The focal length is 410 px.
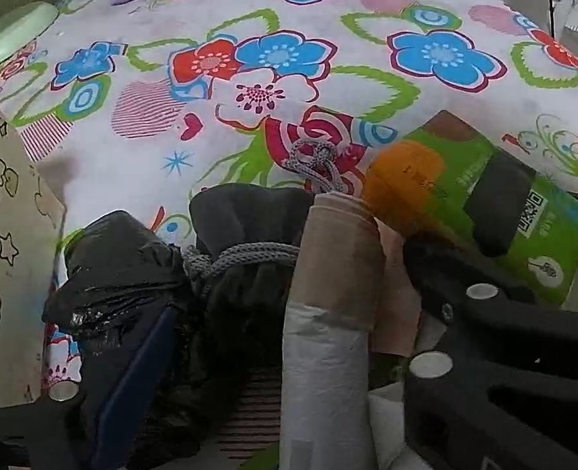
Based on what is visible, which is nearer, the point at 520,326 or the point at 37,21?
the point at 520,326

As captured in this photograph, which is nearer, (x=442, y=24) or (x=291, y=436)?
(x=291, y=436)

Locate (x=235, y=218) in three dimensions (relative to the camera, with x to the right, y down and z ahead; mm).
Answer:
(-18, -5, 136)

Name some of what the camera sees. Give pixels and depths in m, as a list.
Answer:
- green tissue pack (485,189): 0.112 m
- flowered table (439,6): 0.298 m
- crumpled black plastic bag (123,268): 0.132 m
- grey drawstring pouch (247,235): 0.131 m

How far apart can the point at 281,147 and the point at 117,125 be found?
113mm

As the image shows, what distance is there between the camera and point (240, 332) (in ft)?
0.409

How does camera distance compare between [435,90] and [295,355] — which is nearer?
[295,355]

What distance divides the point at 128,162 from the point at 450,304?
18.7cm

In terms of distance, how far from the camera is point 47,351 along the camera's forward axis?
5.89 inches

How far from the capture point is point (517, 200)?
110 millimetres

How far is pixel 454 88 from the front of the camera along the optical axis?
0.222m

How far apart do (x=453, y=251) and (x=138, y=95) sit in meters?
0.230

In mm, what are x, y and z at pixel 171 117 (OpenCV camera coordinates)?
(-72, -70, 231)

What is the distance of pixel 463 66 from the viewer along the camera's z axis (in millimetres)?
236

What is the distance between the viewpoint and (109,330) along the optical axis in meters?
0.115

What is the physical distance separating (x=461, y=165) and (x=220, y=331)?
9.2cm

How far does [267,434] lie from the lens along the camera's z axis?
0.126 m

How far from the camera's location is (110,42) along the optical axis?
12.56 inches
